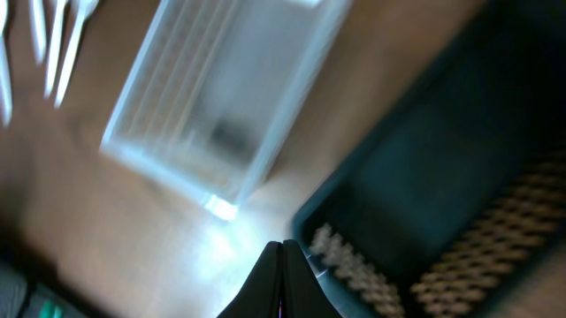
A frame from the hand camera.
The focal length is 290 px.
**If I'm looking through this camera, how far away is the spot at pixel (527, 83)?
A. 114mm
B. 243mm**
B

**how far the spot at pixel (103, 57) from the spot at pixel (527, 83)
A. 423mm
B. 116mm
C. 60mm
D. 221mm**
A

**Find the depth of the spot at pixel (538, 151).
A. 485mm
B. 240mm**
B

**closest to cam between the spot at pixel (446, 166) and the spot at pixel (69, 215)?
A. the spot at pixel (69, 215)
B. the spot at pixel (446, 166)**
B

